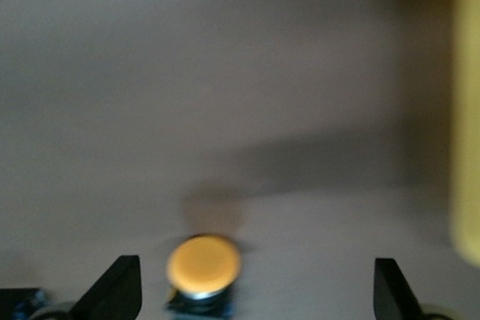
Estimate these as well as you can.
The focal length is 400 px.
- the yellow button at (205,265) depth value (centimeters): 23
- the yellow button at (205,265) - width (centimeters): 4
